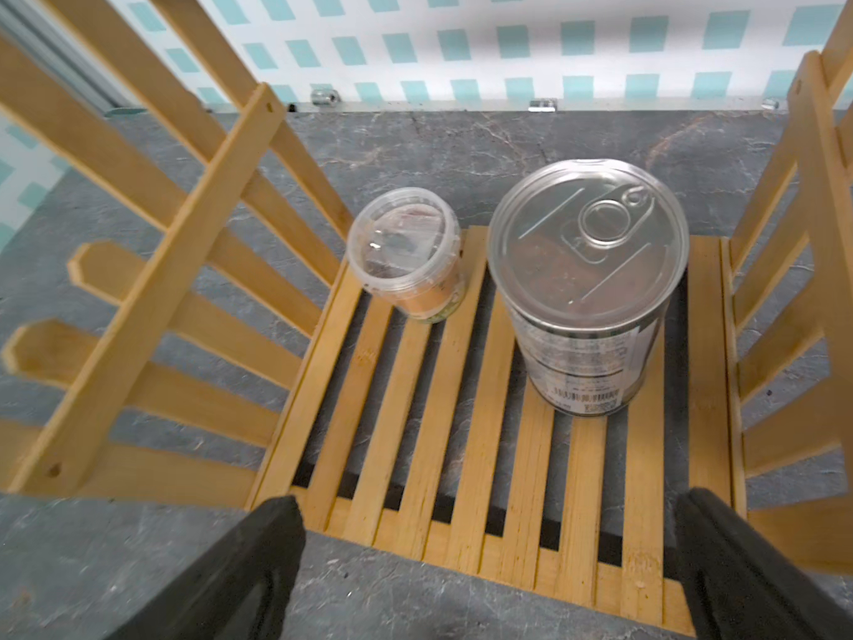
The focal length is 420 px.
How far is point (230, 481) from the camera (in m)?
0.255
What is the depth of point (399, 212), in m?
0.268
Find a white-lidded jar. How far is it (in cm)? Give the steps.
Pixel: (405, 235)
Edges: (384, 298), (443, 201)
Apparent size = sqrt((443 - 384)^2 + (298 - 201)^2) = 114 px
Real size ≈ 6.7 cm
Distance = focal length * real size / apparent size = 420 * 6.7 / 114 = 24.7 cm
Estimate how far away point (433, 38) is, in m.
0.422
